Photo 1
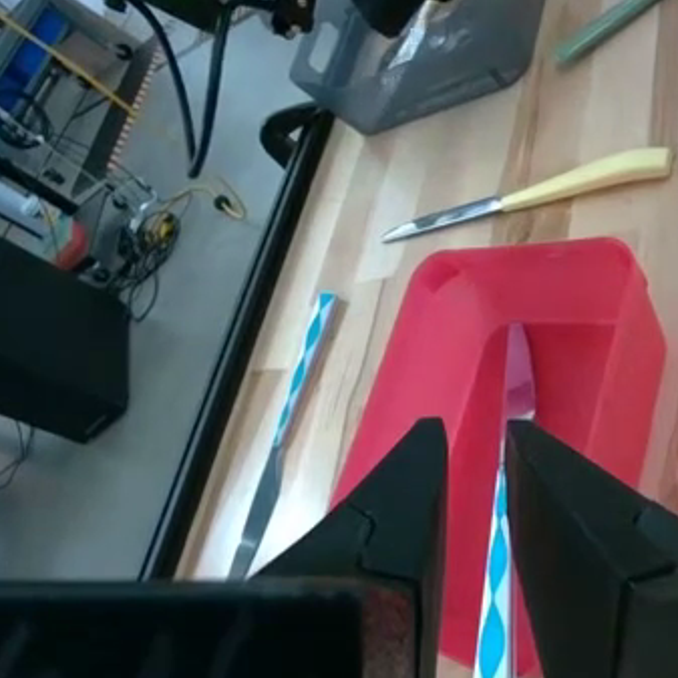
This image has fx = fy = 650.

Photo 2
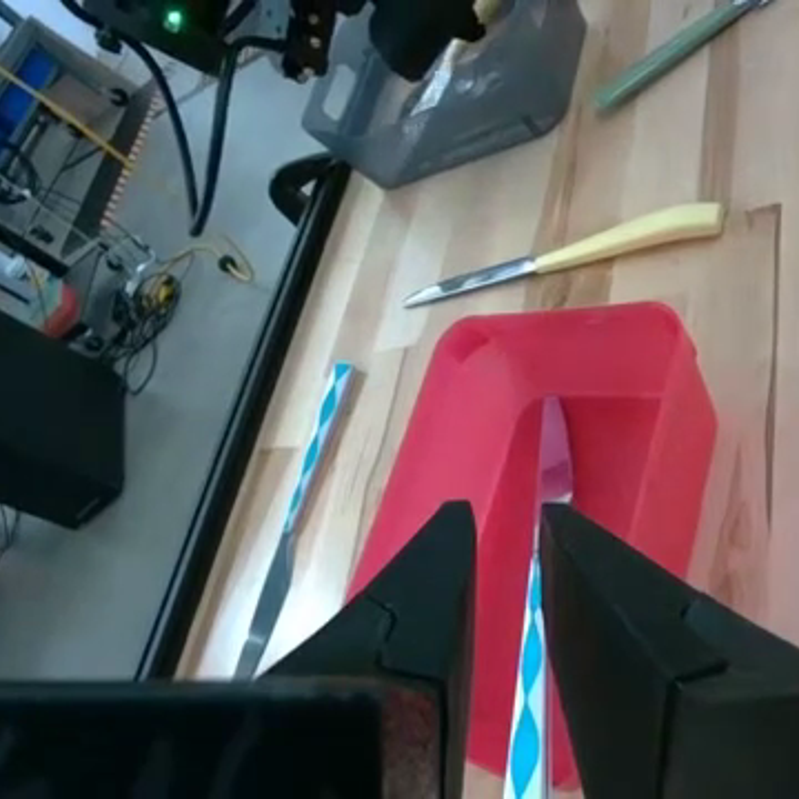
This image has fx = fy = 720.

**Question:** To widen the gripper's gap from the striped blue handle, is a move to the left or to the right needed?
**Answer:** left

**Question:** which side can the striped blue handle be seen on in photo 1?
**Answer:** right

